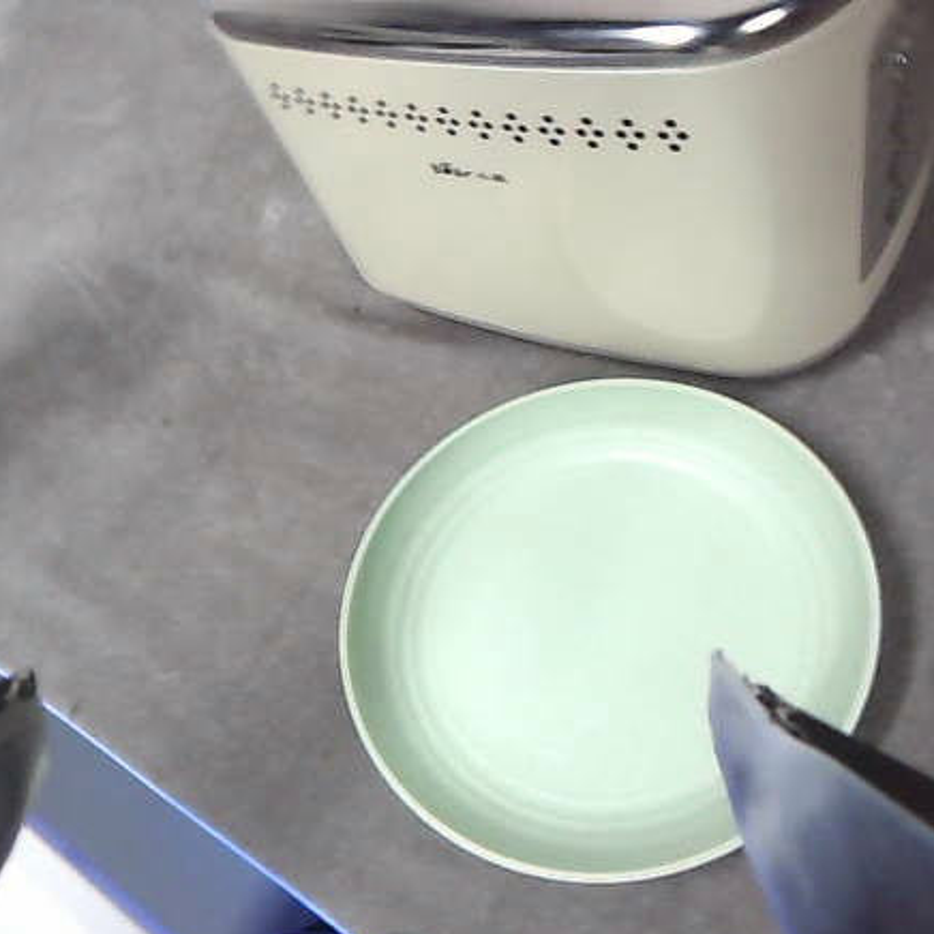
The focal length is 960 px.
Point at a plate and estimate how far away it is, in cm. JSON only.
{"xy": [605, 622], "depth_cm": 38.1}
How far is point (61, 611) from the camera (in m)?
0.488
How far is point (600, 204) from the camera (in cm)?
33.4
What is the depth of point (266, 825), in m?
0.397
